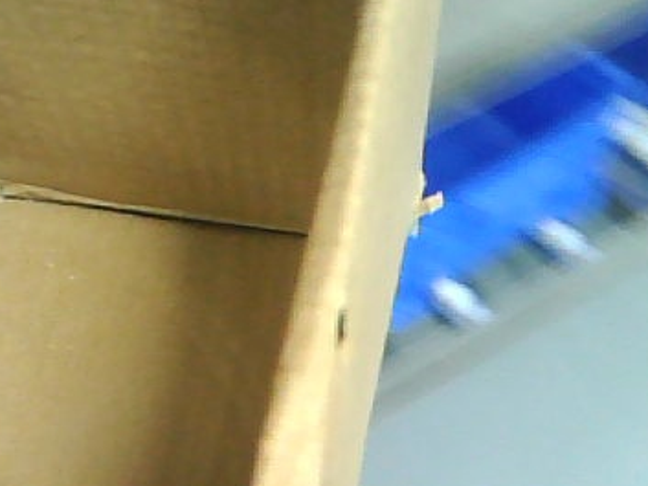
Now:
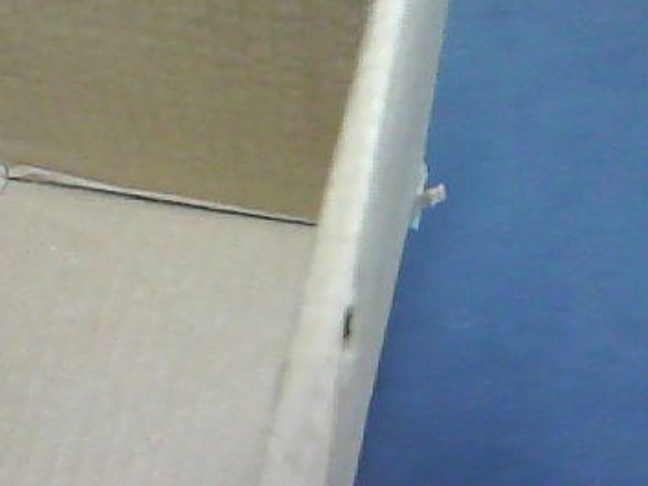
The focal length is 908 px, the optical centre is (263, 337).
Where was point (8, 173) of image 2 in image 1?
[3, 191]
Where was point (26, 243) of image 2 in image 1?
[24, 260]
